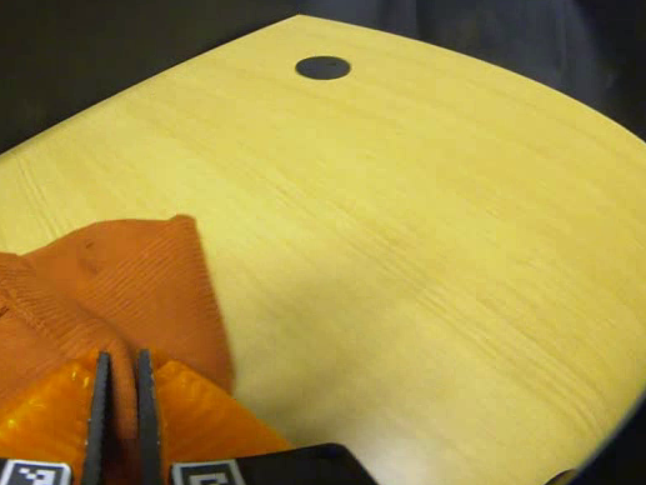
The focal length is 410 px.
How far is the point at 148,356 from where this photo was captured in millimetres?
130

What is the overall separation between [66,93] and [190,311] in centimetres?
25.0

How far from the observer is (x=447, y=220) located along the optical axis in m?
0.228

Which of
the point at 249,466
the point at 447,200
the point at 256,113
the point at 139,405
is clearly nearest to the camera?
the point at 249,466

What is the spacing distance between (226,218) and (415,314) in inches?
4.64

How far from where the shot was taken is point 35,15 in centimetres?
19.0

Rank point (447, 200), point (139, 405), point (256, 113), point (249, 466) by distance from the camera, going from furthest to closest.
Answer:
point (256, 113), point (447, 200), point (139, 405), point (249, 466)

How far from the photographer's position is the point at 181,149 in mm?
253

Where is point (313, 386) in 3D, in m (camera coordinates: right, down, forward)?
(0.001, 0.068, 0.163)

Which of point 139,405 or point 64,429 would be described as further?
point 139,405

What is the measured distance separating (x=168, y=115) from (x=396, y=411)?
10.87 inches

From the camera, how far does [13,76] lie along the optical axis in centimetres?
21.1

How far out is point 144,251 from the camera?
186 millimetres

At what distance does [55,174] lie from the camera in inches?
9.17

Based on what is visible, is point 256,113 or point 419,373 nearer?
point 419,373

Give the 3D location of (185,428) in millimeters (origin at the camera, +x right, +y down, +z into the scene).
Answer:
(-30, 58, 94)

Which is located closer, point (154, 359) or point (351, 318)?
point (154, 359)

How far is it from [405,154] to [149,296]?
18.8 centimetres

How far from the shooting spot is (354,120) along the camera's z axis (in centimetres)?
28.1

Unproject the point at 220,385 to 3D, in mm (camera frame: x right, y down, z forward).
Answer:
(-37, 68, 153)

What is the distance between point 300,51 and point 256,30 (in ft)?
0.310

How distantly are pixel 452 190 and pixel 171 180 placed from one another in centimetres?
17.9

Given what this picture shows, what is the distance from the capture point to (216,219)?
0.711ft
